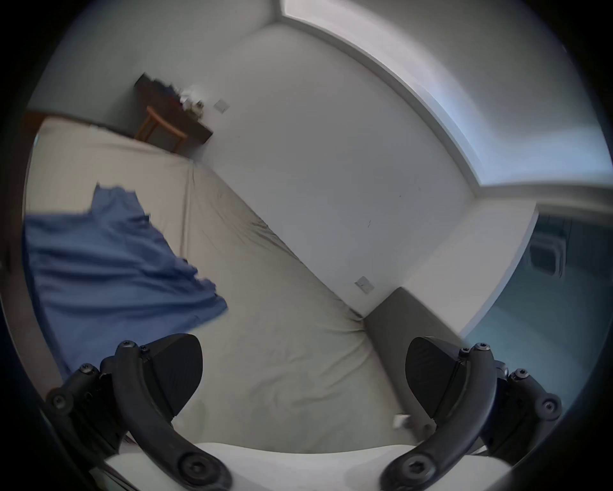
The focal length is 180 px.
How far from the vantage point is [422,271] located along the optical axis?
4.833ft

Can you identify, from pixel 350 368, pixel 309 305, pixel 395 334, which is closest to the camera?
pixel 350 368

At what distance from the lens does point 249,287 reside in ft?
2.082

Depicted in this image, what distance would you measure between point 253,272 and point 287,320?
24.7 cm

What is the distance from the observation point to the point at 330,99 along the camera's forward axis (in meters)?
1.305

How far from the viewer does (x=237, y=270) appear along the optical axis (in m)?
0.650

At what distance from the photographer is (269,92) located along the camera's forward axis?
128.8 centimetres

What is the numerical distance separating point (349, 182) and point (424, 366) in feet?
5.027

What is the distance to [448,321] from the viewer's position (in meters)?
0.885

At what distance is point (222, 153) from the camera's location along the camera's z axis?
1398mm

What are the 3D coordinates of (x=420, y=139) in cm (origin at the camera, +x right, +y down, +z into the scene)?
(110.6, -103.9, 134.4)

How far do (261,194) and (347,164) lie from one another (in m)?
0.771

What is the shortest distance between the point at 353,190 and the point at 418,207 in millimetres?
640

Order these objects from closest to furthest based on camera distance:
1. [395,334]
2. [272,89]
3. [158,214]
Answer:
1. [158,214]
2. [395,334]
3. [272,89]

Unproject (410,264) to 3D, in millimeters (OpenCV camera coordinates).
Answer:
(978, 171, 1531)

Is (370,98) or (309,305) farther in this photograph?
(370,98)

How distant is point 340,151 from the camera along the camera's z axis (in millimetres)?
1397

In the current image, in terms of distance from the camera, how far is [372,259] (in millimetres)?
1538

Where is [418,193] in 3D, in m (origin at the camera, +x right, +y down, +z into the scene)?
(1.031, -0.490, 1.430)

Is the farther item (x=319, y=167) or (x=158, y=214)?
(x=319, y=167)

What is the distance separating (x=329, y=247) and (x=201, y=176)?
1.145 metres

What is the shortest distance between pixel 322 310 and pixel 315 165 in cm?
112.5

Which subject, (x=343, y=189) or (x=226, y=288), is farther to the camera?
(x=343, y=189)
